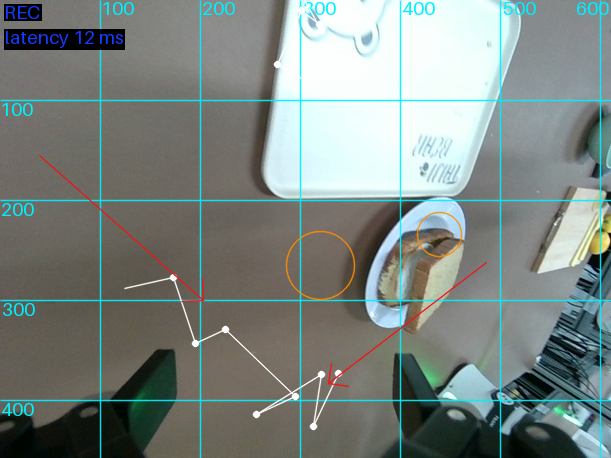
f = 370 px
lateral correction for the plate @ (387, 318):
Right
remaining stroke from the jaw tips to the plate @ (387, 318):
40 cm
